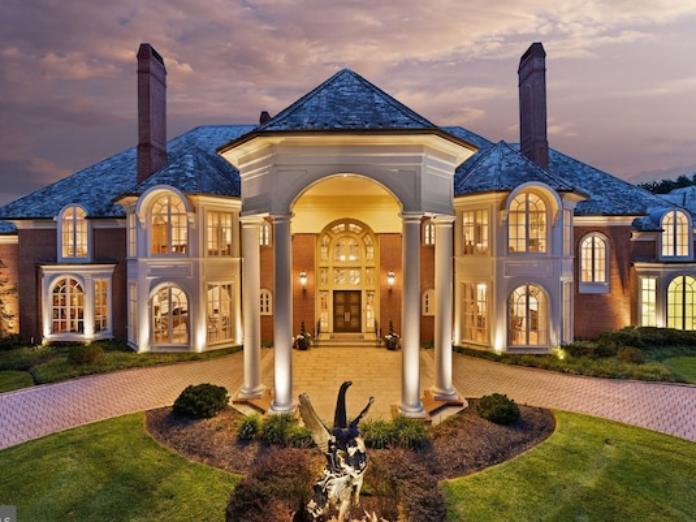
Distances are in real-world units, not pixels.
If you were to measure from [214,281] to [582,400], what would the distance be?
15.4 metres

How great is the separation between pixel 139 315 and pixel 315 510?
15146mm

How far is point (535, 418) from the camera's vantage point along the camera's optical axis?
10.4 meters

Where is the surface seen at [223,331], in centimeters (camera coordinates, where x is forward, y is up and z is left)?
(1825, -342, 612)

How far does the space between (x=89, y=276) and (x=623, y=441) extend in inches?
871

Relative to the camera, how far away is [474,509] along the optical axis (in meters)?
6.75

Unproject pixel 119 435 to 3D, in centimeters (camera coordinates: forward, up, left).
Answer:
(939, -438, 578)

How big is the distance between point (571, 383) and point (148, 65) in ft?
76.8

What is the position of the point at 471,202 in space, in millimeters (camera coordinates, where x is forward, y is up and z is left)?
(18006, 2819, -5905)

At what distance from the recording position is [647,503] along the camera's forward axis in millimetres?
6976

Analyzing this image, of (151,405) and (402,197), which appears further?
(151,405)

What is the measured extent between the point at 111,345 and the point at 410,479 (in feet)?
56.6

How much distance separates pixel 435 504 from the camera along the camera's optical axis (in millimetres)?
5795

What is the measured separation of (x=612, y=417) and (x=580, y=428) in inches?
67.0

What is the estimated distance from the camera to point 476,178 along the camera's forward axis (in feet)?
59.5

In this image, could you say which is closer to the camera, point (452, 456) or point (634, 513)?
point (634, 513)

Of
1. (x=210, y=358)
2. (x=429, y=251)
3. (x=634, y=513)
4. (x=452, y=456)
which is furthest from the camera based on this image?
(x=429, y=251)

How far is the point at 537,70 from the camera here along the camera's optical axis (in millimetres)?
19178

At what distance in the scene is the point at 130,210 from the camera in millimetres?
18021

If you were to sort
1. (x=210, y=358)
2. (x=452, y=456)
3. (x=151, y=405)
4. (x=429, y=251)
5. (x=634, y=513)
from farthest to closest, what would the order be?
(x=429, y=251), (x=210, y=358), (x=151, y=405), (x=452, y=456), (x=634, y=513)

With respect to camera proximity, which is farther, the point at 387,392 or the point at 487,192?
the point at 487,192

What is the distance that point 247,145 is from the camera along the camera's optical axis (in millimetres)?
9900

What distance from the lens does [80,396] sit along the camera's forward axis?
12096mm
